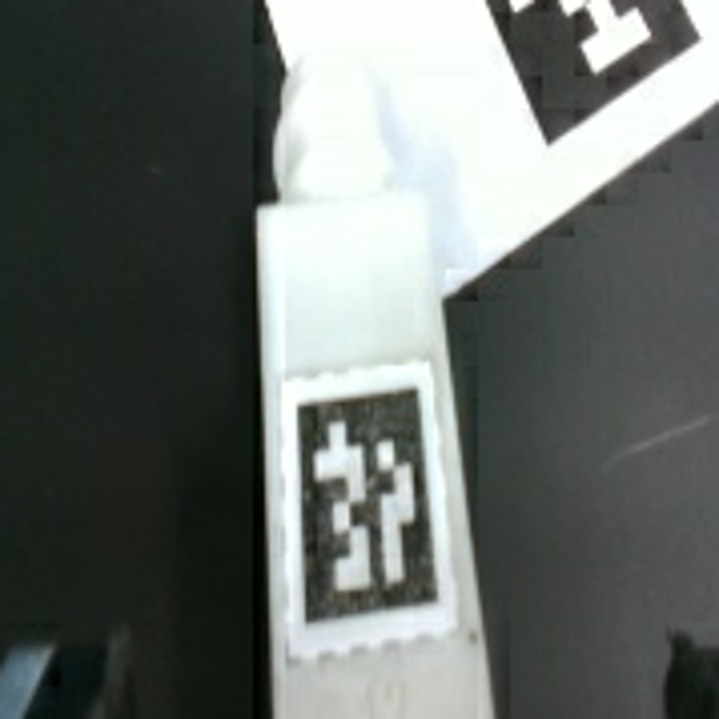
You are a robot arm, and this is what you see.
1. The marker board at (x=584, y=58) to the white table leg at (x=351, y=399), how far? Round it. Reply in plain English.
About 10 cm.
2. I'd like the distance from the camera to the surface at (x=98, y=66). Round it. Reply in plain English.
16 cm from the camera.
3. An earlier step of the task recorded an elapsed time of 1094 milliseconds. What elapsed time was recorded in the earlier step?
1094 milliseconds
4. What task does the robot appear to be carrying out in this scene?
The robot appears to be positioning itself to handle a white, leg-like part marked with a black-and-white tag.
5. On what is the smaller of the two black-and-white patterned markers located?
The smaller marker is on the face of the long white part.
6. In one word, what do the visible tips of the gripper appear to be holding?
Nothing
